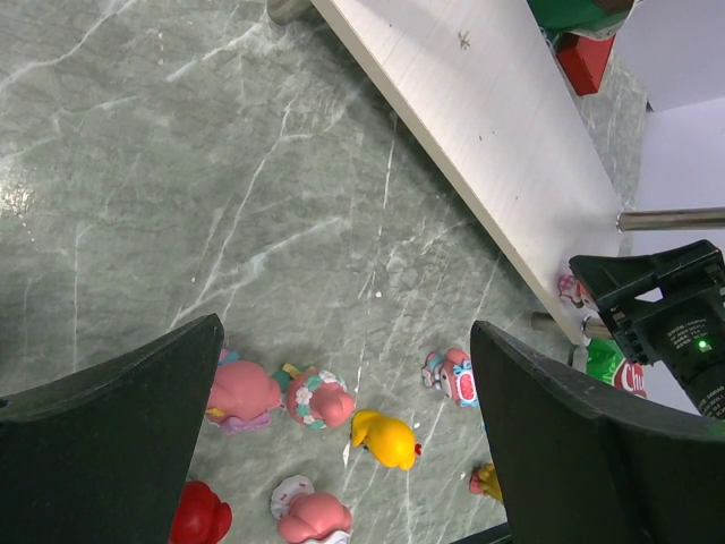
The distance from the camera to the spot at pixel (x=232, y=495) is 0.32 metres.
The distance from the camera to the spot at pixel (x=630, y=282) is 0.38 metres.
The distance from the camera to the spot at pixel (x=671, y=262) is 0.37 metres.
